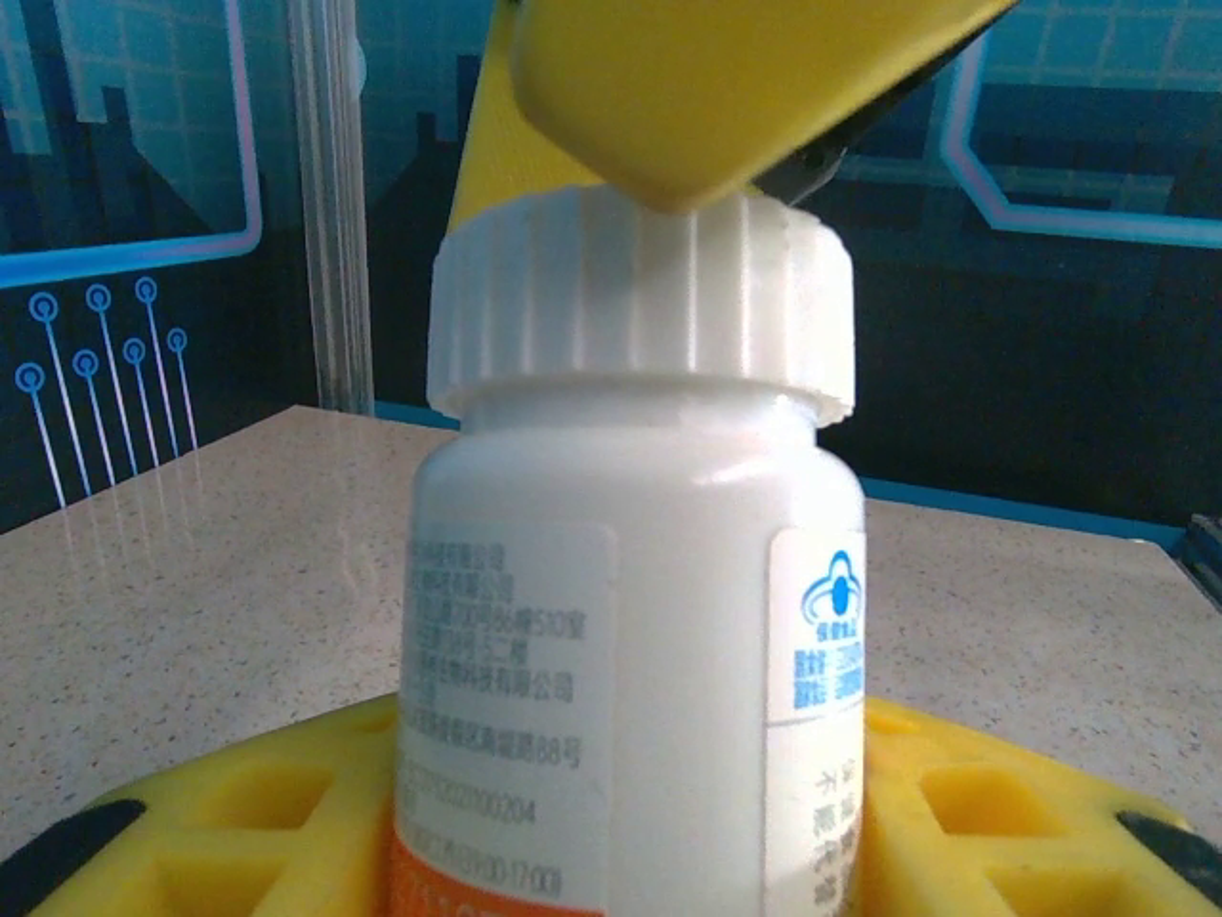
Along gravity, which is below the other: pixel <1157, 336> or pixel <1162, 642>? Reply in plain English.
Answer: The one that's lower is pixel <1162, 642>.
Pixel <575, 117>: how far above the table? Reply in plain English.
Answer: Pixel <575, 117> is 0.230 metres above the table.
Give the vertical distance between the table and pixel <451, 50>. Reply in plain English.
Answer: Pixel <451, 50> is 0.302 metres above the table.
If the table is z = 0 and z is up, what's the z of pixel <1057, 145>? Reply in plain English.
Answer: Measured up from the table, pixel <1057, 145> is at 0.258 metres.
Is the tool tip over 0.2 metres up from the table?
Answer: No.
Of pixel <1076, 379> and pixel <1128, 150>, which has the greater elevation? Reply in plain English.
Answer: Of pixel <1076, 379> and pixel <1128, 150>, pixel <1128, 150> is higher.
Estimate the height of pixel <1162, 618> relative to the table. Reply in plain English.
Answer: Measured up from the table, pixel <1162, 618> is at 0.000 metres.
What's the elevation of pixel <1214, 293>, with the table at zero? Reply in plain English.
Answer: Relative to the table, the height of pixel <1214, 293> is 0.169 metres.
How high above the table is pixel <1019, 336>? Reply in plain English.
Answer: Pixel <1019, 336> is 0.124 metres above the table.
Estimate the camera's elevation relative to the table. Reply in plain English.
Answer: The camera is 0.228 metres above the table.
